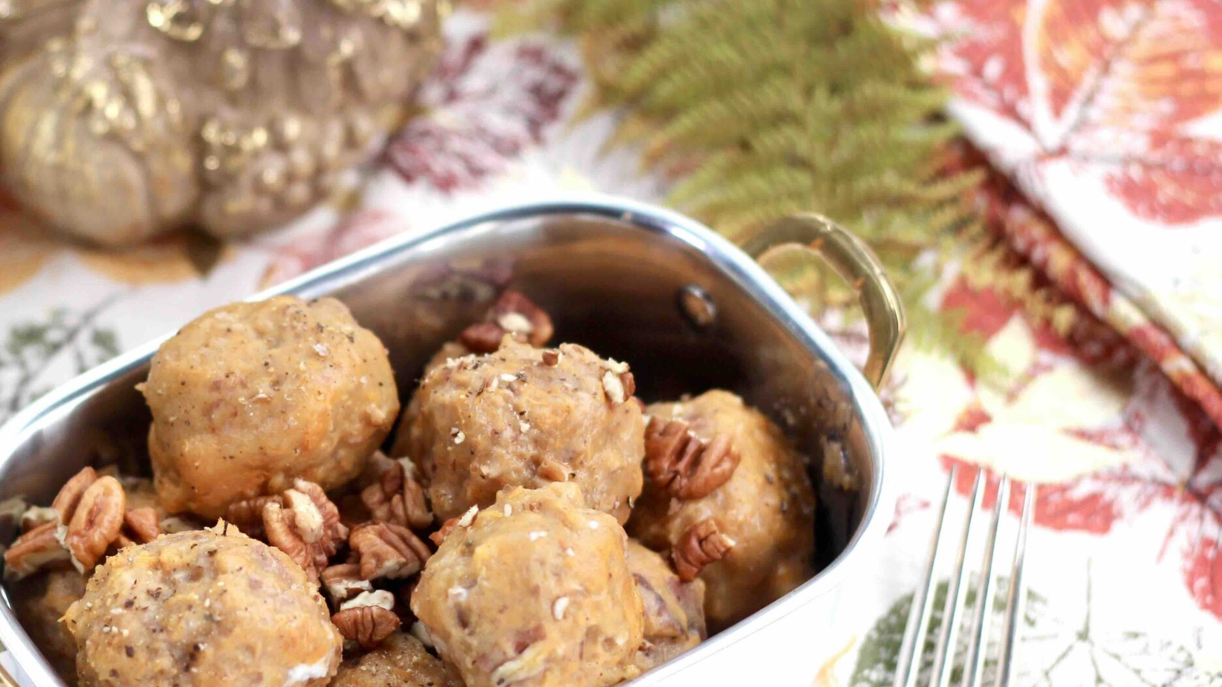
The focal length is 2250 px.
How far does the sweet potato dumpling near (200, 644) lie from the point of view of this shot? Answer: about 33.3 centimetres
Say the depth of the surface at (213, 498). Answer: about 36.9 centimetres
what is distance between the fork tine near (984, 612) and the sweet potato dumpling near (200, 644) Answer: about 14.6 centimetres
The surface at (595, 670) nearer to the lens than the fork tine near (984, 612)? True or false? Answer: true
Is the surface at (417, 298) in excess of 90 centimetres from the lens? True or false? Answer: false
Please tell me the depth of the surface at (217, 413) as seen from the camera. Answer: about 36.2 centimetres
